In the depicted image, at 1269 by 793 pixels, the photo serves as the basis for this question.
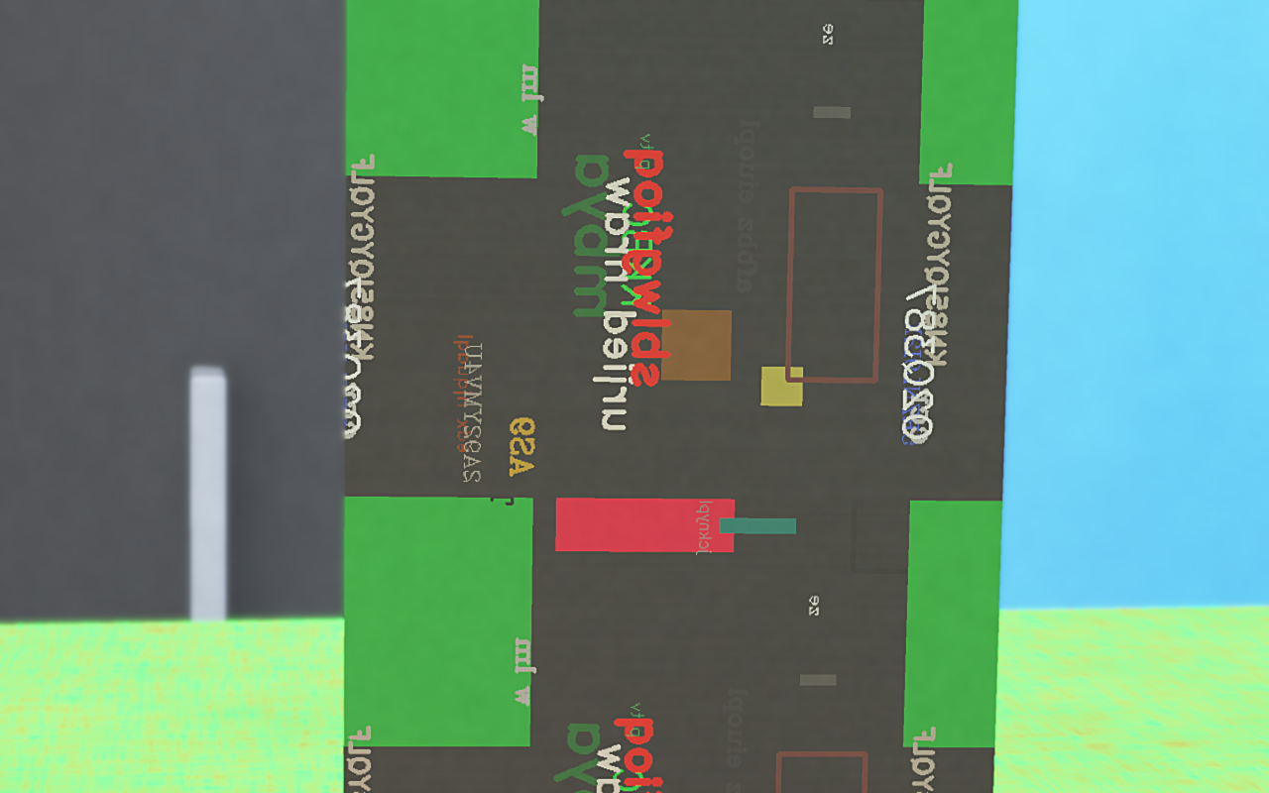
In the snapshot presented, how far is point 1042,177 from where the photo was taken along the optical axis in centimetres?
236.9

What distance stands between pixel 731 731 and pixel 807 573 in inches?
0.97

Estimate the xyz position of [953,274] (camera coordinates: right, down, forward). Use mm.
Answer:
(44, -17, 376)

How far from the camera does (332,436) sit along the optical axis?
3546mm

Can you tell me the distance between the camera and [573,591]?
378 millimetres

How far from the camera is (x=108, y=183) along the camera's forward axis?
370.1cm

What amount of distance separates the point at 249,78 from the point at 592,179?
3253 mm

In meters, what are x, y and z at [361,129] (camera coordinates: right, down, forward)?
(-0.037, -0.036, 0.369)

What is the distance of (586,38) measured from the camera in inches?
14.56

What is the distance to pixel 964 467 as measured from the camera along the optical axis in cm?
38.0

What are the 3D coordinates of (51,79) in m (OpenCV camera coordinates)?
(-0.803, -0.436, 3.737)

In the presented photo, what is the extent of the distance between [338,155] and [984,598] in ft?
10.390

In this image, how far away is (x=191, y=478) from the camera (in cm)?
352.3

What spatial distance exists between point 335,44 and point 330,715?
2.937 meters

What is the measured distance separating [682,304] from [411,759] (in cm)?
7.4

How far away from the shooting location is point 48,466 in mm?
3803

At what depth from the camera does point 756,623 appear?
380 millimetres

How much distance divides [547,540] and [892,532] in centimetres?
4.8
